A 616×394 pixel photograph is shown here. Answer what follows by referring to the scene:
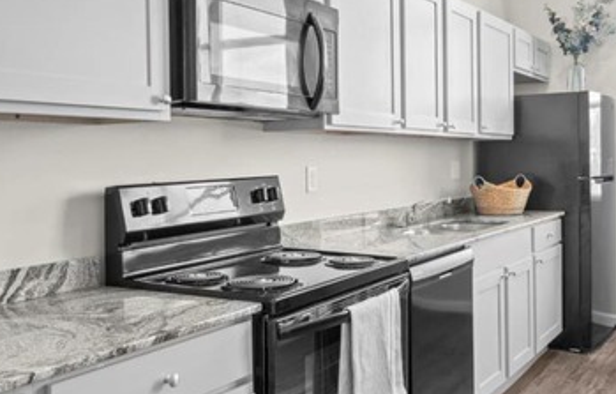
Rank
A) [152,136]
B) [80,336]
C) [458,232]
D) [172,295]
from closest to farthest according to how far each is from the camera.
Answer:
[80,336] < [172,295] < [152,136] < [458,232]

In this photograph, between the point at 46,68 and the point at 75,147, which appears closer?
the point at 46,68

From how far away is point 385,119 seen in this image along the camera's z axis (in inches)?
118

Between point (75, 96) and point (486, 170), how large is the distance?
3.32m

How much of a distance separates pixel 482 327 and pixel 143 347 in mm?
2023

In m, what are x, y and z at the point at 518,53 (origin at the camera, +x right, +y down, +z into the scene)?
(1.37, -0.94, 4.39)

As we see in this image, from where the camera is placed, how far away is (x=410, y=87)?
125 inches

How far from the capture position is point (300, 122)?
2.67 metres

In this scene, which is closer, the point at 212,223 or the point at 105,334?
the point at 105,334

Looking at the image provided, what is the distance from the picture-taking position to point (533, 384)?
12.2 ft

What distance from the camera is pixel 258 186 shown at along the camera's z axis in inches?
107

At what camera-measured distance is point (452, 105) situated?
11.6 ft

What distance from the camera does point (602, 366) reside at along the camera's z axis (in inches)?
156

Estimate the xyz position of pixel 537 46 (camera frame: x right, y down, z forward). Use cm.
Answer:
(163, -107, 474)

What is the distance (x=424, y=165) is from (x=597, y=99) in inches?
49.5

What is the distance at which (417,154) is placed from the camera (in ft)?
12.8

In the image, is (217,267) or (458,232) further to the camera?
(458,232)

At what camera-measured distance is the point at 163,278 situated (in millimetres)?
2209

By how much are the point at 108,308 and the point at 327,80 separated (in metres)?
1.11

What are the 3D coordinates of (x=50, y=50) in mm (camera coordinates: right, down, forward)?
(-583, -338, 1691)

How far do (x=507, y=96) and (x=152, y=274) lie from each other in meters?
2.76

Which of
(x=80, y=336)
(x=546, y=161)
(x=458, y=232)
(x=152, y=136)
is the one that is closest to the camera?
(x=80, y=336)

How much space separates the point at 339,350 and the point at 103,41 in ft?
3.53
